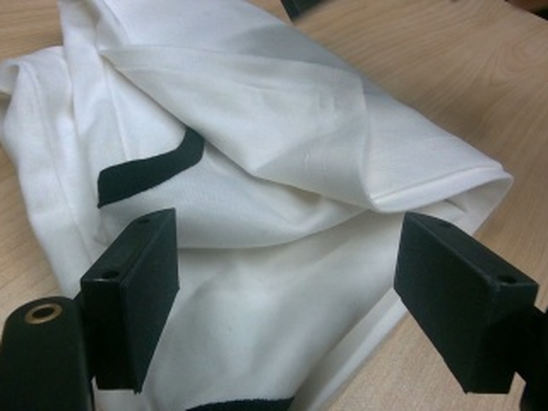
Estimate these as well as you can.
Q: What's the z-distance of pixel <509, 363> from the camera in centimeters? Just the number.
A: 7
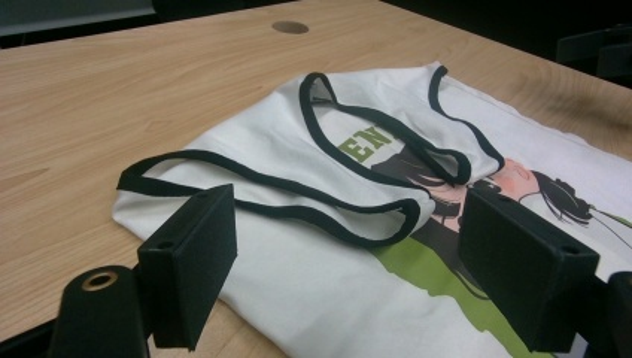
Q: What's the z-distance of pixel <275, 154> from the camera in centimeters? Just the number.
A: 23
